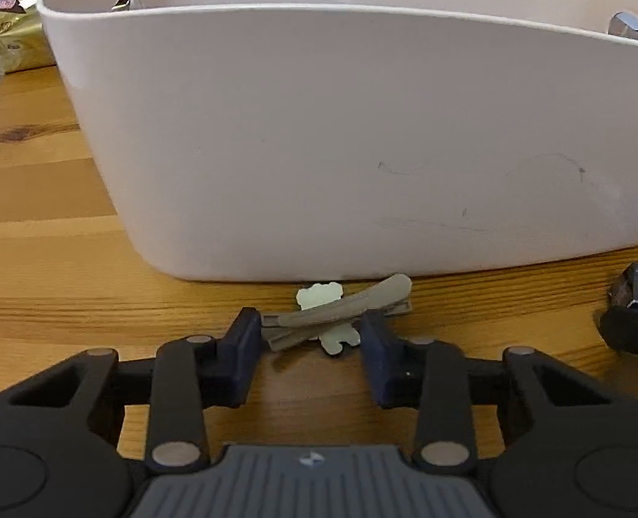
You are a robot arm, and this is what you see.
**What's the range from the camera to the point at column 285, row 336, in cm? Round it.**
16

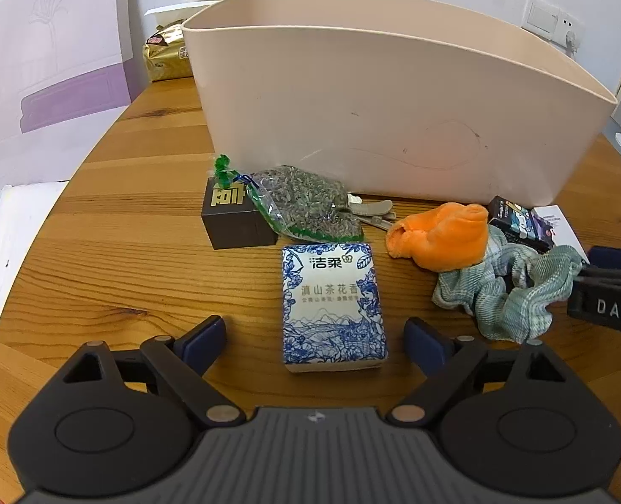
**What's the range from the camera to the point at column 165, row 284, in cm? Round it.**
18

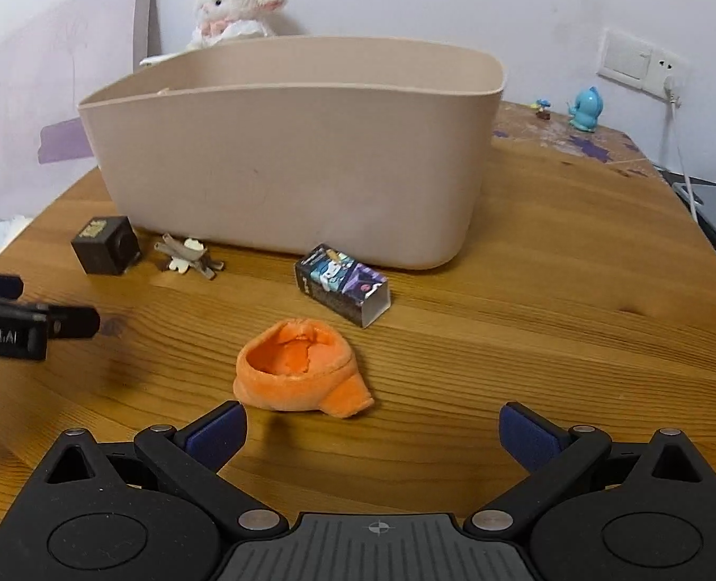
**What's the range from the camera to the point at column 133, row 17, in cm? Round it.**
50

